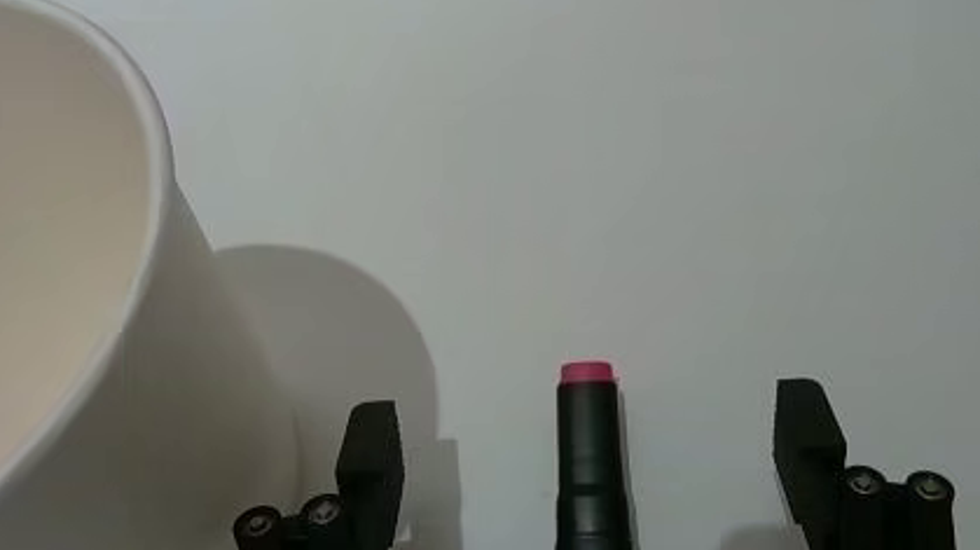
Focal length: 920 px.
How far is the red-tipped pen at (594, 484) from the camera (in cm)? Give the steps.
Actual size: about 1.5 cm
Opposite edges: (558, 487), (628, 483)
Apparent size = sqrt((628 - 558)^2 + (487 - 483)^2) = 70 px
Depth = focal length * actual size / apparent size = 920 * 1.5 / 70 = 19.7 cm
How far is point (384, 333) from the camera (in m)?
0.233
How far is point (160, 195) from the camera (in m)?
0.118
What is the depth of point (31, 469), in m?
0.102
